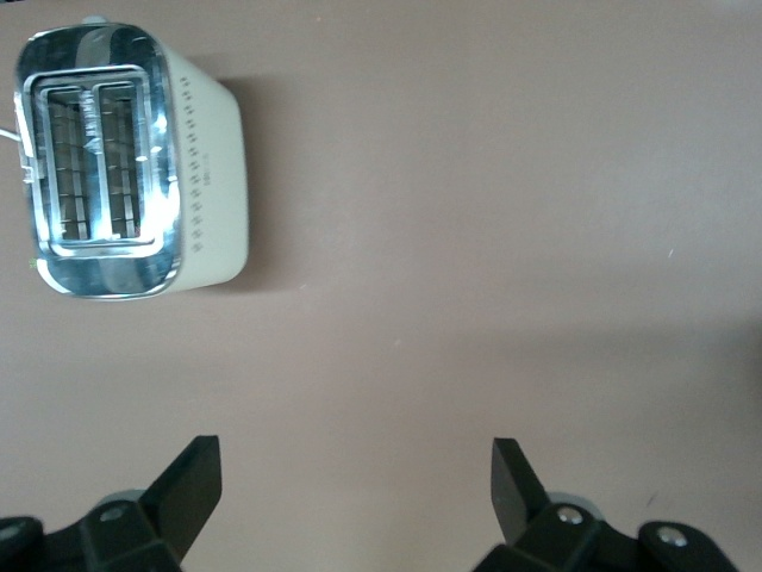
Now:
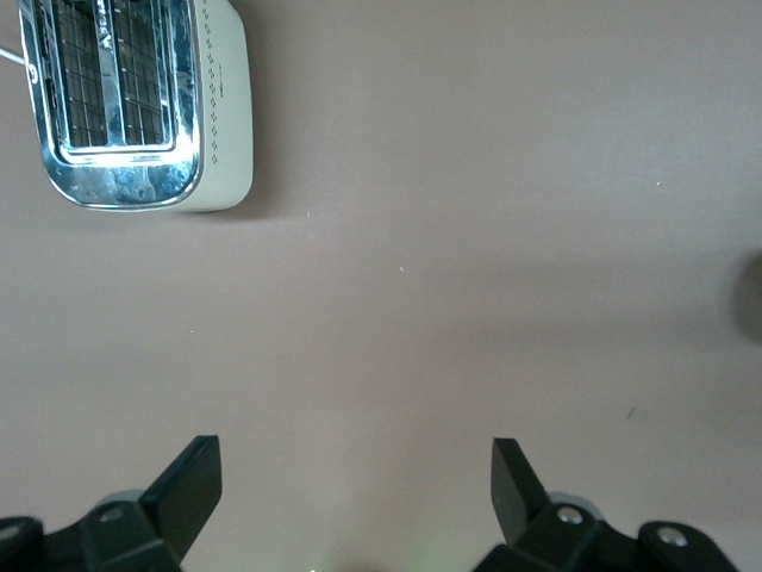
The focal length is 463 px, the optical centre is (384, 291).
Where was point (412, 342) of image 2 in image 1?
[410, 417]
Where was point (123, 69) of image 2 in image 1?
[111, 166]
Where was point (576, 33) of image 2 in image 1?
[575, 99]
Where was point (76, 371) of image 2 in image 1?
[85, 436]
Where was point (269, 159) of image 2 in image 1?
[265, 232]
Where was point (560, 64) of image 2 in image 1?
[559, 131]
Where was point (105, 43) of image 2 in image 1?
[92, 145]
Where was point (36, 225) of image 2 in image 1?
[51, 297]
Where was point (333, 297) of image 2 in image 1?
[329, 369]
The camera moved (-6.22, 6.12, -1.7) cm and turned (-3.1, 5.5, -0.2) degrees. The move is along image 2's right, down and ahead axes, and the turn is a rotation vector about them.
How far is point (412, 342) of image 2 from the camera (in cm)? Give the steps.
In image 1: (410, 417)
Lens distortion: small
Corrected for the turn = (410, 417) rotated by (3.1, -5.5, 0.2) degrees = (365, 390)
Shift in y = 390 - 342 = 48 px
Pixels from centre = 390 - 291 = 99 px
Depth = (focal length × move down - pixels from centre × move ahead) / shift = (463 × 6.12 - 99 × (-1.7)) / 48 = (2833.56 - (-168.3)) / 48 = 3001.86 / 48 = 62.5 cm
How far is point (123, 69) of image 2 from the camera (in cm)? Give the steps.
In image 1: (111, 166)
Lens distortion: small
Corrected for the turn = (111, 166) rotated by (3.1, -5.5, 0.2) degrees = (42, 128)
Shift in x = 42 - 123 = -81 px
Pixels from centre = 42 - 384 = -342 px
Depth = (focal length × move right - pixels from centre × move ahead) / shift = (463 × (-6.22) - (-342) × (-1.7)) / (-81) = (-2879.86 - 581.4) / (-81) = -3461.26 / (-81) = 42.7 cm
